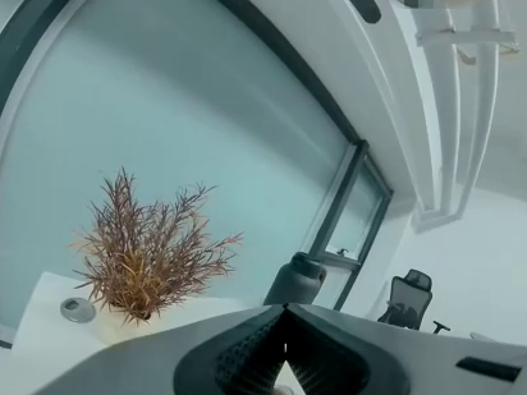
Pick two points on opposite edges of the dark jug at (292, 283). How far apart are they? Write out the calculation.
Real size ≈ 13.1 cm
Endpoints: (276, 275), (316, 295)
Size in the image = √((316 − 276)² + (295 − 275)²) = 45 px
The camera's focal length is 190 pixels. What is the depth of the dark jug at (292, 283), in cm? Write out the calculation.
Distance = focal length × real size ÷ size in the image = 190 × 13.1 ÷ 45 = 55.3 cm
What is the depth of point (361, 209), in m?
1.71
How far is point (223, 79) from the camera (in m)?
0.68
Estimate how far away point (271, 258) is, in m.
1.13
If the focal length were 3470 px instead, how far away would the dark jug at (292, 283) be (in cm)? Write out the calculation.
Distance = focal length × real size ÷ size in the image = 3470 × 13.1 ÷ 45 = 1010.2 cm
